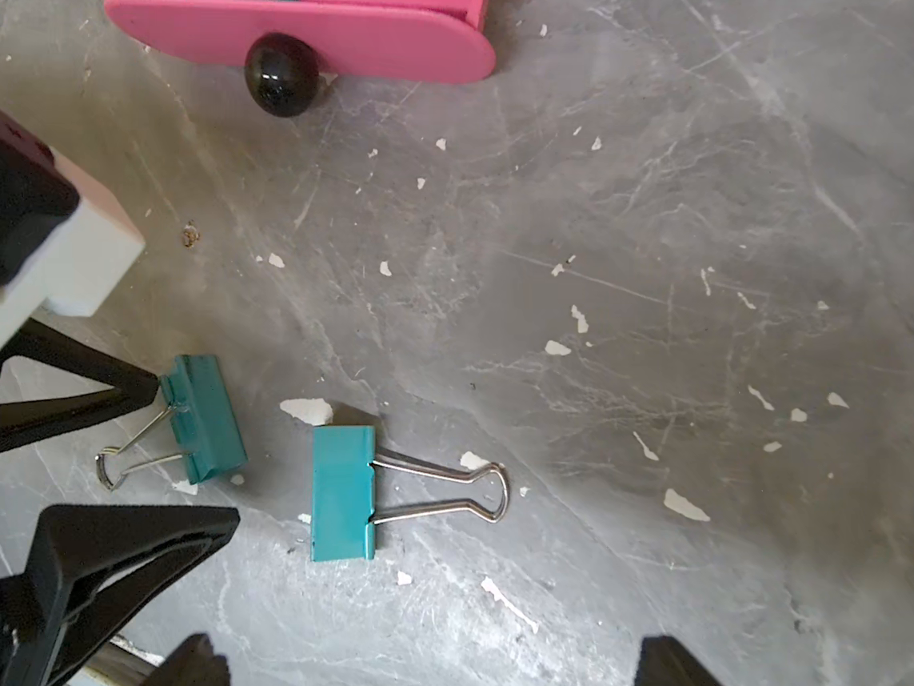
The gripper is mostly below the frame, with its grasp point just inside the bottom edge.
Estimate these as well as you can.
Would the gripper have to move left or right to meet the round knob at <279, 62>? Left, no doubt.
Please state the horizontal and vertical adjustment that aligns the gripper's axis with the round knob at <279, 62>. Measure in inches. The sideways and vertical offset from the gripper's axis to the round knob at <279, 62> is 2.4 inches to the left and 3.5 inches up.
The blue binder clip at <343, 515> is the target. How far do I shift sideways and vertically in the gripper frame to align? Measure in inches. To line the gripper up with the blue binder clip at <343, 515> in its own frame, it should move 1.3 inches to the left and 2.6 inches down.
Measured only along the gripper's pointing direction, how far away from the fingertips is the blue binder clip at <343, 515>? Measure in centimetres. 10.8 centimetres forward.
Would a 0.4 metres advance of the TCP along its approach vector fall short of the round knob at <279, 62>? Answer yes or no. No.
